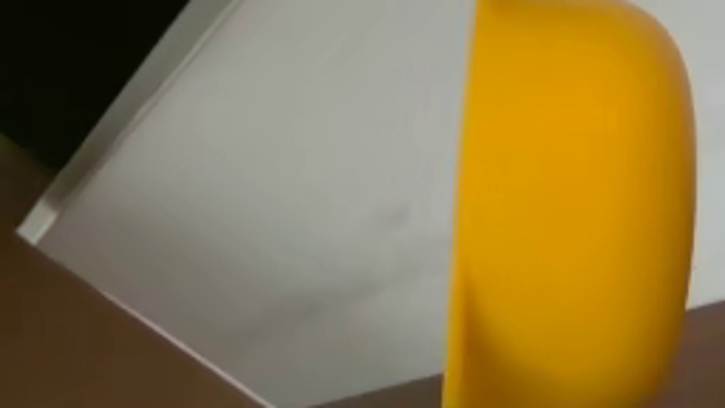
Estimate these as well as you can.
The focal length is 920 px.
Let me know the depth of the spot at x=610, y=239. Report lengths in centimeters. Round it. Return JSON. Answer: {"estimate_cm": 10}
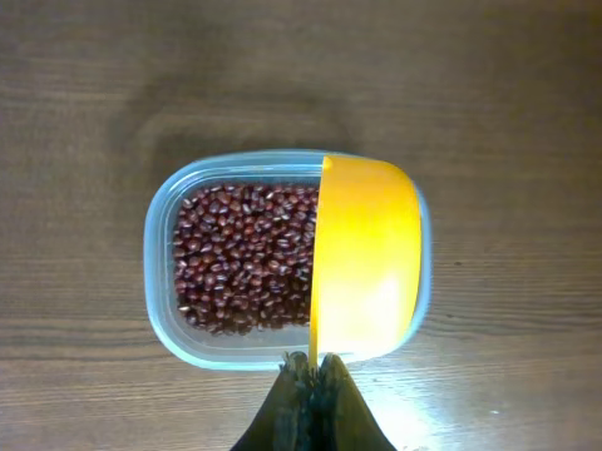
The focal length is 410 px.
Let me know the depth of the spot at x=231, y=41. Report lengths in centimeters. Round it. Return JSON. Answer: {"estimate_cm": 29}
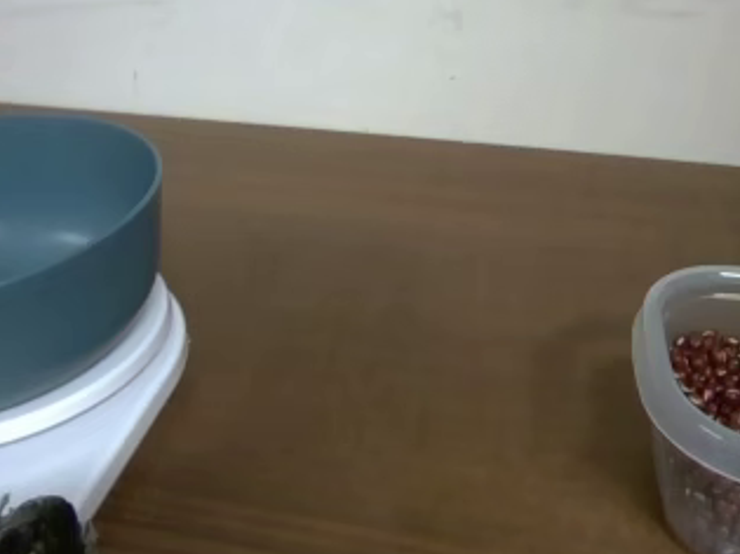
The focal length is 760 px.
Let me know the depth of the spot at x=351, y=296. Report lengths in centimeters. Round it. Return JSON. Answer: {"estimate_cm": 43}
